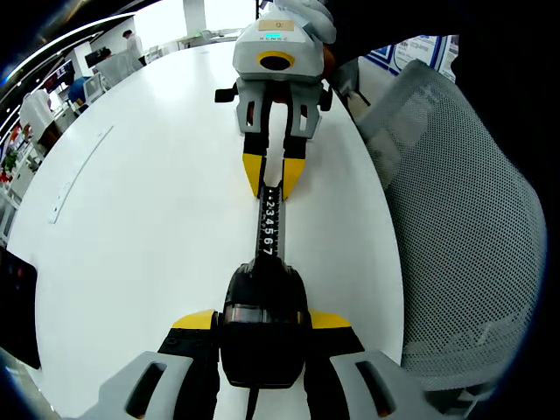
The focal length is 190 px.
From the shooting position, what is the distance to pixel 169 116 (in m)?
0.31

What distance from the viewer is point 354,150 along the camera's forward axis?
9.81 inches

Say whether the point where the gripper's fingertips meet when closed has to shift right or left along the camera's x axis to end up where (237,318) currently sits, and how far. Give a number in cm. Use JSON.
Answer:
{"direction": "left", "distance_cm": 1.9}

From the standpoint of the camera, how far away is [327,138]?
0.26 m

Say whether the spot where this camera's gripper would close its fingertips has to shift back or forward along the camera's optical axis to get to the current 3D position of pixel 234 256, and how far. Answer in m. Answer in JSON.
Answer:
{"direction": "forward", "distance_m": 0.061}

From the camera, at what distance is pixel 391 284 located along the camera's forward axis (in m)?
0.16

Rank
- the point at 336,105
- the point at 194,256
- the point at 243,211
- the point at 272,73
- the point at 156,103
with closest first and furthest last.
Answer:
the point at 272,73, the point at 194,256, the point at 243,211, the point at 336,105, the point at 156,103

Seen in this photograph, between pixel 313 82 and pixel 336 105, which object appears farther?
pixel 336 105

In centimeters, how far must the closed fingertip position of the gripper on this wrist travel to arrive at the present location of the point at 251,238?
8.4

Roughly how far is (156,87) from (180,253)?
2.304 ft

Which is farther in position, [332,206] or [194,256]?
[332,206]

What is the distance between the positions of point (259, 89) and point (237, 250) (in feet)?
0.55

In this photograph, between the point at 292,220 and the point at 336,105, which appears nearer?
the point at 292,220

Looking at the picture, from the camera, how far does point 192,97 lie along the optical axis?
354 mm

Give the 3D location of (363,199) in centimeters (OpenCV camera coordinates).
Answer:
(11.5, -2.7, 20.7)

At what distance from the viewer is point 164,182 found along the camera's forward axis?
0.22 metres

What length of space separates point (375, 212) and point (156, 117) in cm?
47.2

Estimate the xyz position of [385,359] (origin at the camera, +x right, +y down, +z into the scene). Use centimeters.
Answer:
(4.6, 5.6, 4.8)

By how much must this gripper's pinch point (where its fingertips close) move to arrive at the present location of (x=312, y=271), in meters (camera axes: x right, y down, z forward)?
(0.037, -0.010, 0.054)

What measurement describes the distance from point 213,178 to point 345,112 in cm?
28.8

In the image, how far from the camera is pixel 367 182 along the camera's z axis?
0.22 m

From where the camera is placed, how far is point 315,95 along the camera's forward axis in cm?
14.7

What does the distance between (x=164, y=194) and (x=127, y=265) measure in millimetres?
104

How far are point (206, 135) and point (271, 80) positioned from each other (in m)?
0.16

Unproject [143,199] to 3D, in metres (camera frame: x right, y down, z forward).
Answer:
(-0.175, -0.030, 0.212)

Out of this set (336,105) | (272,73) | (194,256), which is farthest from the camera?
(336,105)

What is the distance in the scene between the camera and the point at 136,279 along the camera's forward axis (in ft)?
0.53
